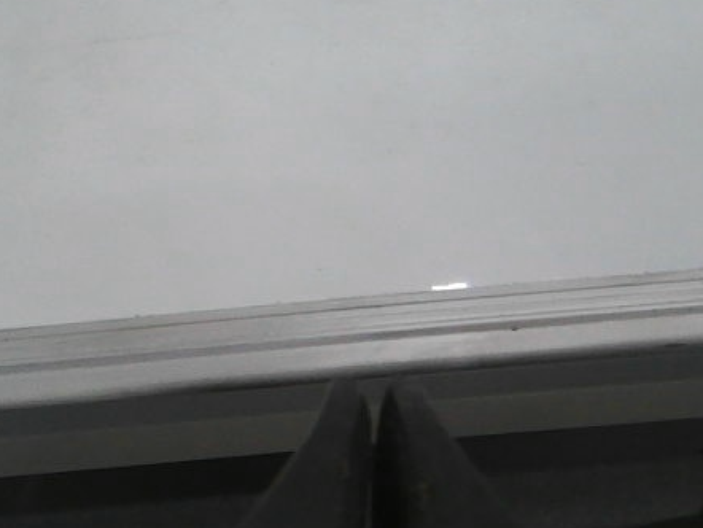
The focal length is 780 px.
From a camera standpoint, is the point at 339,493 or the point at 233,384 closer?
the point at 339,493

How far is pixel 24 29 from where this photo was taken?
20.6 centimetres

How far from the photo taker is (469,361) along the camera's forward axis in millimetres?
199

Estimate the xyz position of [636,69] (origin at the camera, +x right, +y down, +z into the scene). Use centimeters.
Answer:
(7.6, -5.2, 20.3)

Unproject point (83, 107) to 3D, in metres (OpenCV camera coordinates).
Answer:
(-0.070, -0.041, 0.205)

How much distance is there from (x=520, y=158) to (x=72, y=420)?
0.133 meters

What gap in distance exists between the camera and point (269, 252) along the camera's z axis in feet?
0.669

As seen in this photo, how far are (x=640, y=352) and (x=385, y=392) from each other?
114 mm

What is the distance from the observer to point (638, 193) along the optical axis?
7.99 inches

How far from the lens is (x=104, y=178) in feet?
0.671

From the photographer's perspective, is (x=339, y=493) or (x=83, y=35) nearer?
(x=339, y=493)

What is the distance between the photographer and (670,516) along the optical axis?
0.310m

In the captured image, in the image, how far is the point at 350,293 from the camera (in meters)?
0.204

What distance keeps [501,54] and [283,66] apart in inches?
2.28

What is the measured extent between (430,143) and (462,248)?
29 mm

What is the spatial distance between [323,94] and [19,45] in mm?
80

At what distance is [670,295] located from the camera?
0.658 ft

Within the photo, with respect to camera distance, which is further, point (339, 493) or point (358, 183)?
point (358, 183)

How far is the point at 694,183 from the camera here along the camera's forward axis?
203 mm

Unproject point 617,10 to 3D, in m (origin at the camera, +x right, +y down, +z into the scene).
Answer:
(0.071, -0.067, 0.204)

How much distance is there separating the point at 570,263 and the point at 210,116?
3.99 inches
